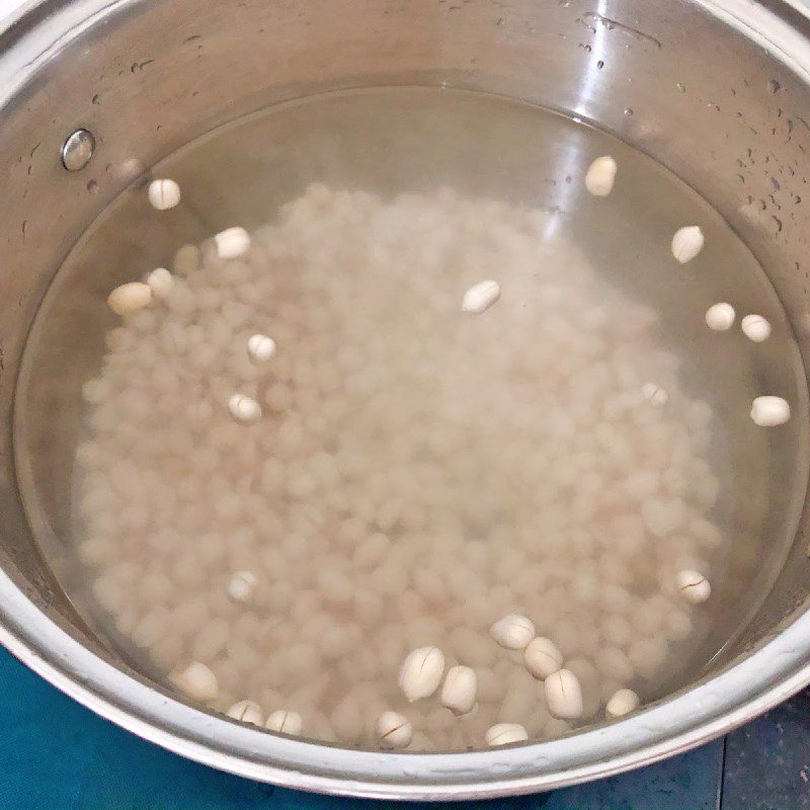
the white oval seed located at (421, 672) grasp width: 1 centimetre
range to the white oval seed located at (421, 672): 35 centimetres
